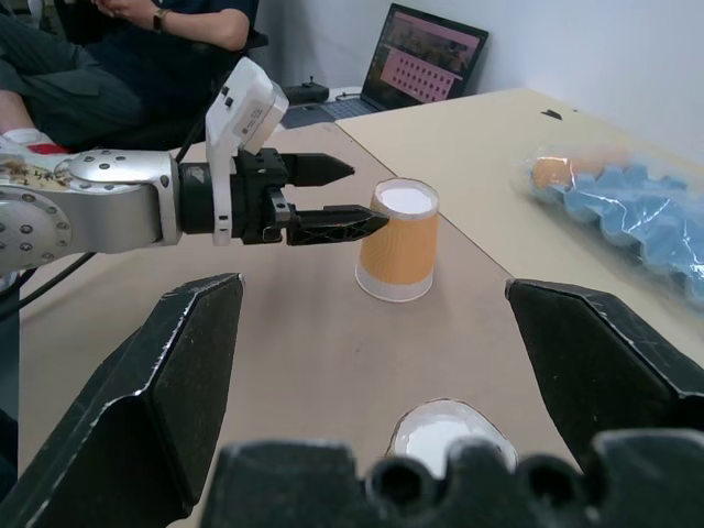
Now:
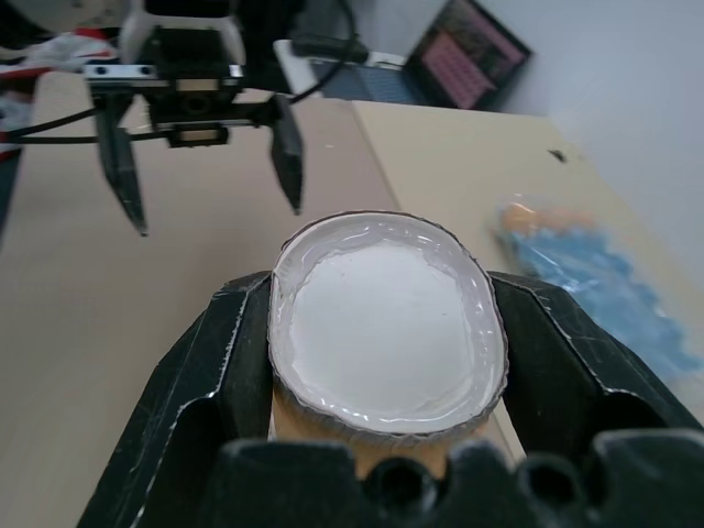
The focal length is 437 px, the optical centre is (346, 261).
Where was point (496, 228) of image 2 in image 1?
[529, 190]
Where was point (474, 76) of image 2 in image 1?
[437, 74]
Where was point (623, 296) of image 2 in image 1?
[698, 210]
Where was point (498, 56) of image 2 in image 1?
[455, 48]
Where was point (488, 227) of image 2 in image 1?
[521, 191]
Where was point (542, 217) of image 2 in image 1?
[575, 162]
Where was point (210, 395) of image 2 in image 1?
on the gripper
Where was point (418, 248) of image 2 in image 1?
moved
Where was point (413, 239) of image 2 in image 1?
moved
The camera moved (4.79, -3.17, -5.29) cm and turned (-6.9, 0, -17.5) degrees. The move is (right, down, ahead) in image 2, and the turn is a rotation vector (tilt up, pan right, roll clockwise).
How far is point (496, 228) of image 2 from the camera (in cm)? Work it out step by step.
Match in image 1: (529, 190)
Lens distortion: small
Corrected for the turn = (529, 190) rotated by (6.9, 0, 17.5) degrees = (554, 196)
Shift in x = 554 - 496 = 58 px
Pixels from centre = 554 - 346 = 208 px
Depth = (focal length * move right - pixels from centre * move ahead) / shift = (437 * 4.79 - 208 * (-5.29)) / 58 = (2093.23 - (-1100.32)) / 58 = 3193.55 / 58 = 55.1 cm
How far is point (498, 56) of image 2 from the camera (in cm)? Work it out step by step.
Match in image 1: (455, 48)
Lens distortion: small
Corrected for the turn = (455, 48) rotated by (6.9, 0, 17.5) degrees = (533, 26)
Shift in x = 533 - 498 = 35 px
Pixels from centre = 533 - 346 = 187 px
Depth = (focal length * move right - pixels from centre * move ahead) / shift = (437 * 4.79 - 187 * (-5.29)) / 35 = (2093.23 - (-989.23)) / 35 = 3082.46 / 35 = 88.1 cm
